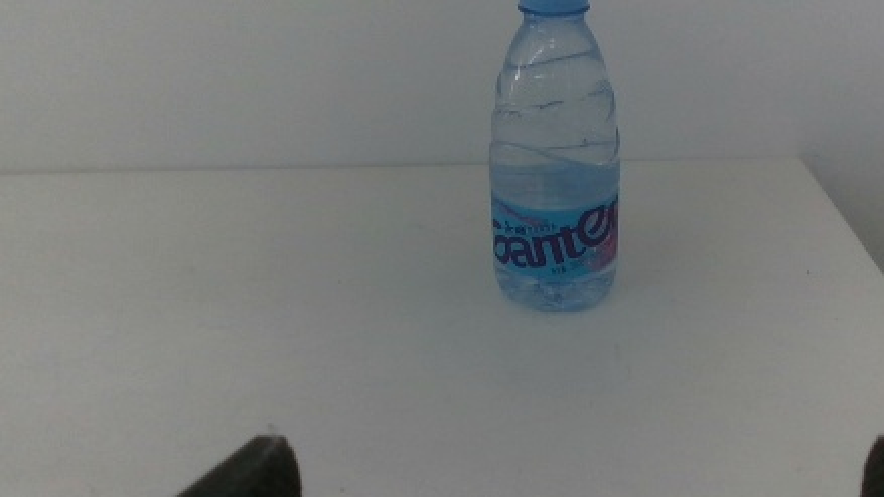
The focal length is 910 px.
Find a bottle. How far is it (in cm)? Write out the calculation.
Pixel: (556, 139)
Endpoints: (492, 138), (619, 138)
Size in pixels = 619 - 492 = 127 px
True size ≈ 6.0 cm
Distance from the camera = focal length × true size / size in pixels = 910 × 6.0 / 127 = 43.0 cm
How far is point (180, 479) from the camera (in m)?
0.362
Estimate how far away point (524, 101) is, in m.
0.414
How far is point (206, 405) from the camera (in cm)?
40.2
